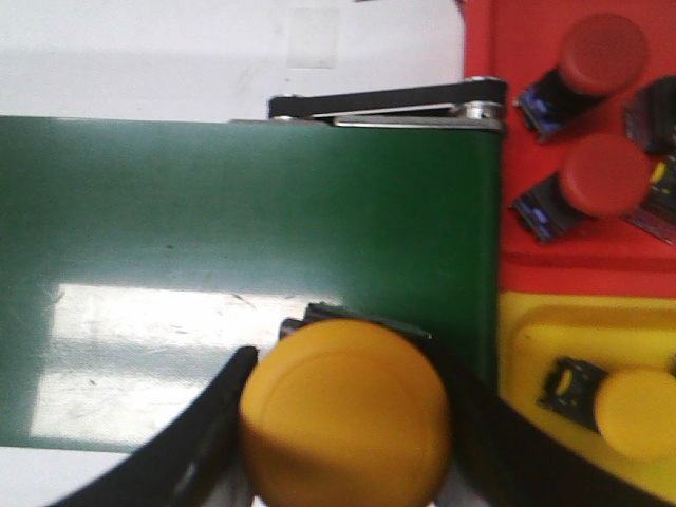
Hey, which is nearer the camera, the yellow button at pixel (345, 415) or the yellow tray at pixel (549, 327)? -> the yellow button
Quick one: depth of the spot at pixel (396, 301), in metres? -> 0.227 metres
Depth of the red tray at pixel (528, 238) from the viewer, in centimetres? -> 29.5 centimetres
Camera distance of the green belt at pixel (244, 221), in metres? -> 0.235 metres
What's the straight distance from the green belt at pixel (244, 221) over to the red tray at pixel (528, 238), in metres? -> 0.162 metres
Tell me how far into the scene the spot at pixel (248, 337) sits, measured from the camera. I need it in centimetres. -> 22.6 centimetres
